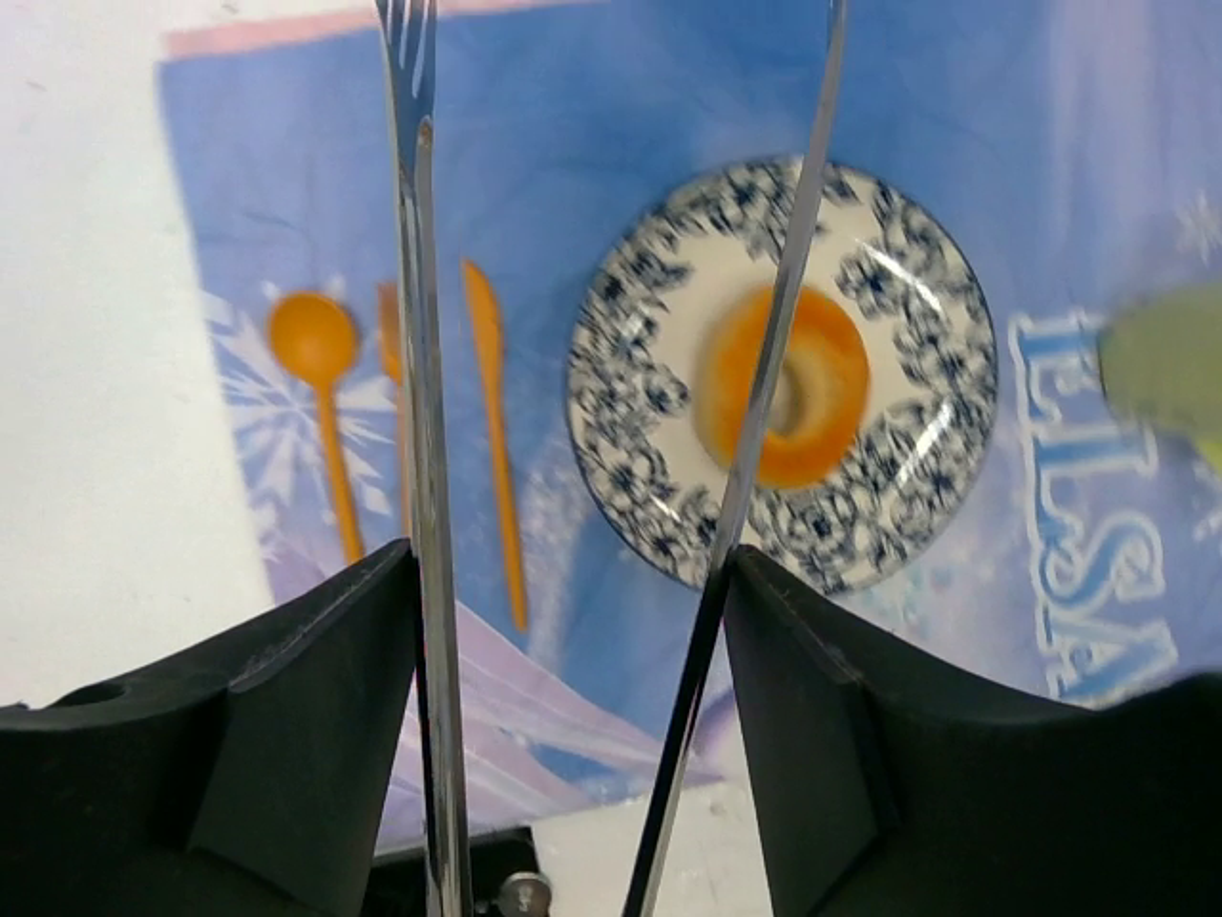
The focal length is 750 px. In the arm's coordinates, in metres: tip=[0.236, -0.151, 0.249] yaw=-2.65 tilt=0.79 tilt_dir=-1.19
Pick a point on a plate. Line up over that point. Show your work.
Plate: at (884, 262)
Spot straight below the gripper: (542, 459)
Offset right in the picture ≈ 0.171 m
Offset up in the picture ≈ 0.099 m
Picture right, in the arm's axes = (cos(yaw), sin(yaw)) = (cos(-2.65), sin(-2.65)) = (-0.882, -0.472)
Picture up, in the arm's axes = (-sin(yaw), cos(yaw)) = (0.472, -0.882)
Move = offset right × picture right + offset up × picture up = 0.171 × (-0.882, -0.472) + 0.099 × (0.472, -0.882) = (-0.104, -0.168) m
Goal = tip + move = (0.236, -0.151) + (-0.104, -0.168) = (0.132, -0.319) m
Distance to move = √((-0.104)² + (-0.168)²) = 0.198 m
Lined up to begin with (within 0.02 m)? 0.198 ≥ 0.02, so no
